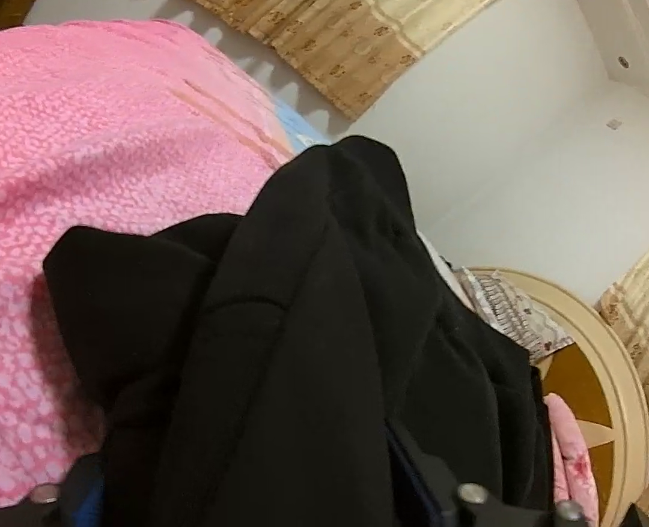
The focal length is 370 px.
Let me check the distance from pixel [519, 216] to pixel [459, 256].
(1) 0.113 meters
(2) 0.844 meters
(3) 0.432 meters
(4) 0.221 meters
(3) 0.432 meters
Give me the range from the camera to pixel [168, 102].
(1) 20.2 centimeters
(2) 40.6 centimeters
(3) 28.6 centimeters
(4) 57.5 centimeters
(3) 28.6 centimeters
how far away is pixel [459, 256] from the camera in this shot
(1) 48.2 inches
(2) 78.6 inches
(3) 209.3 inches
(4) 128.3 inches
(2) 78.6 inches
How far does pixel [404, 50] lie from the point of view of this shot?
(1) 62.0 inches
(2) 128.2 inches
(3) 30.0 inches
(1) 62.0 inches
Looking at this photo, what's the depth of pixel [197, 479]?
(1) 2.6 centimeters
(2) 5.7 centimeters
(2) 5.7 centimeters
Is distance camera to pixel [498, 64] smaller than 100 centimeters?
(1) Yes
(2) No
(2) No
